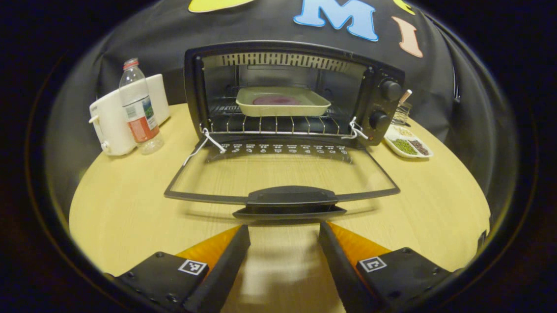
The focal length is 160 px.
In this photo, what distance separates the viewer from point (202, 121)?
23.5 cm

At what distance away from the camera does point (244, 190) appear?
20.7cm

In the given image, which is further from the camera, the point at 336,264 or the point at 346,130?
the point at 346,130

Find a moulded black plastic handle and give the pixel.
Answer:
[289,197]

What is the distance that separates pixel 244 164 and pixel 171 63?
0.535 m

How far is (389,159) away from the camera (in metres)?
0.278

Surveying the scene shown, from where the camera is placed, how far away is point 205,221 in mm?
161

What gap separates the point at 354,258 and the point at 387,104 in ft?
0.870

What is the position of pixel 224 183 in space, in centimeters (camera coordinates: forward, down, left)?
(21.6, 4.4, 7.8)

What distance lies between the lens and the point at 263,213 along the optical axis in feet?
0.485

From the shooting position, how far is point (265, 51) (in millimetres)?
166

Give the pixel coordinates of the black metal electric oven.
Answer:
(289, 91)

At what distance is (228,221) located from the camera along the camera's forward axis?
164 mm

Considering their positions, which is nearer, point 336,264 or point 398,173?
point 336,264

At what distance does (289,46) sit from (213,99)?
0.170 m

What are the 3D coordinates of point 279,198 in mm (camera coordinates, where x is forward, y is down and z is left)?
(143, 46, -1)

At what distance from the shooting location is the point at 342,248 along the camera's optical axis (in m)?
0.090

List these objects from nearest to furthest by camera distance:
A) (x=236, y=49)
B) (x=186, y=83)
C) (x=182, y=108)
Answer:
(x=236, y=49), (x=186, y=83), (x=182, y=108)

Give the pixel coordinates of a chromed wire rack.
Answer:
(274, 123)

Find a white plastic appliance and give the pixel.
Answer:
(109,121)

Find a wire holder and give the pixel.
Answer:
[403, 111]

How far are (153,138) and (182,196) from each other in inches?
8.64

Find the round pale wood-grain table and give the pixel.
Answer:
(113,214)
